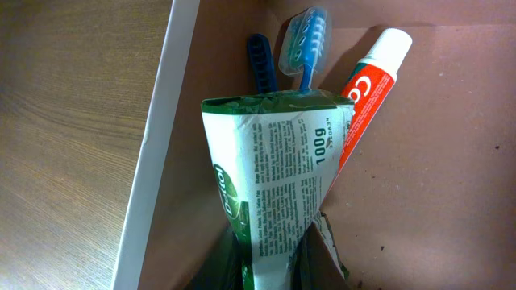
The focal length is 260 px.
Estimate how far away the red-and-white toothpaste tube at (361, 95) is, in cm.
13.3
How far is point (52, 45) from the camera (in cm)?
34.5
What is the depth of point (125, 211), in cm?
24.2
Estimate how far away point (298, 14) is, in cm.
15.9
